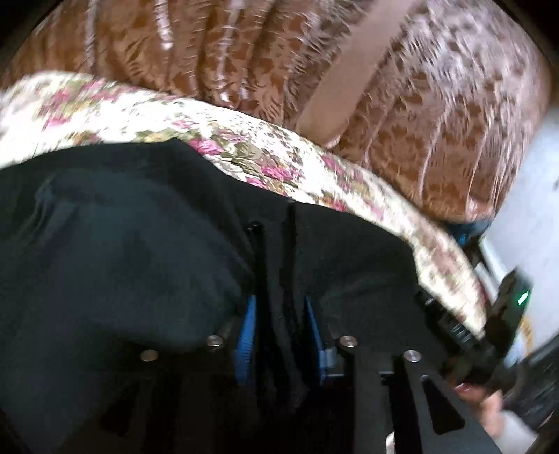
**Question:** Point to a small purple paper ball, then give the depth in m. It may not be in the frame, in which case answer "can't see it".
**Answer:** can't see it

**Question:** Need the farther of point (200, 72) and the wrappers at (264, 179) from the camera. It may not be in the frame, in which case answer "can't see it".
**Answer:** can't see it

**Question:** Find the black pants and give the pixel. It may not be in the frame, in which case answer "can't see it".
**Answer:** (122, 244)

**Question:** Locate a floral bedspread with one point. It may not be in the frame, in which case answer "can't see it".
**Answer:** (122, 112)

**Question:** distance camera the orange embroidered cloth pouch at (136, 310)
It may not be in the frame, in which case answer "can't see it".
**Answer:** can't see it

